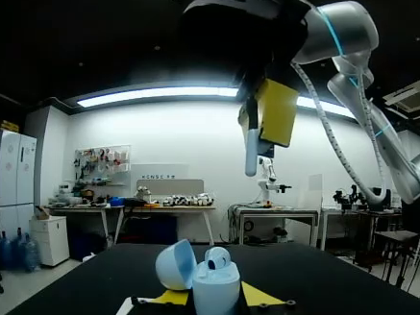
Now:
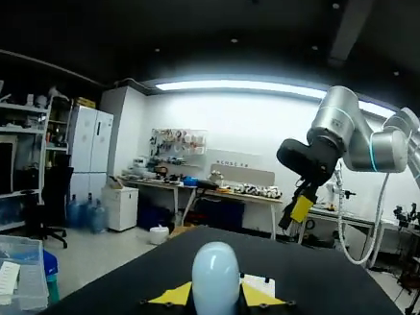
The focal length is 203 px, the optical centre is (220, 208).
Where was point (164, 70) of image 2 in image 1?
[87, 85]
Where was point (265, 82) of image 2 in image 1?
[187, 86]
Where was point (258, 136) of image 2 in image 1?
[182, 145]
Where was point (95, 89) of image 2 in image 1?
[19, 111]
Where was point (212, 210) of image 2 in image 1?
[144, 229]
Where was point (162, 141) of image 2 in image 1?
[86, 162]
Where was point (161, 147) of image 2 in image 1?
[85, 169]
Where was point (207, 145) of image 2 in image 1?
[130, 161]
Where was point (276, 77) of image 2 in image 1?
[198, 81]
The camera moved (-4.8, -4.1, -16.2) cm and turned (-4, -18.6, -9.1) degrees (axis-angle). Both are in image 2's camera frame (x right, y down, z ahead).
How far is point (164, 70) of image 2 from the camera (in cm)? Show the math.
Same point in image 1: (87, 85)
Lens distortion: too large to triangulate
Estimated depth ≈ 290.6 cm
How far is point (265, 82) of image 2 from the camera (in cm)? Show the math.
Same point in image 1: (187, 86)
Lens distortion: too large to triangulate
Estimated depth ≈ 246.3 cm
